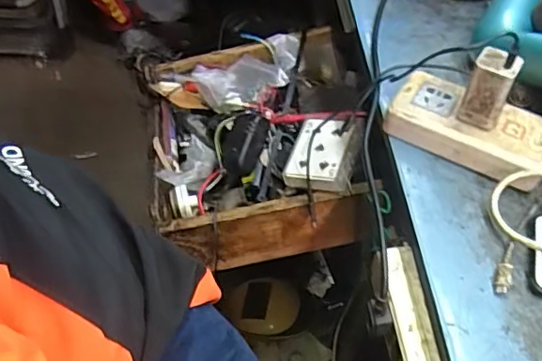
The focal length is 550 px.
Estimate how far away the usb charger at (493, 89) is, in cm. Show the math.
Edges: (503, 50), (470, 126)
Physical span ≈ 7.1 cm
Span in pixels = √((503 - 470)² + (126 - 50)²) = 83 px
Distance = focal length × physical span / span in pixels = 550 × 7.1 / 83 = 47.0 cm
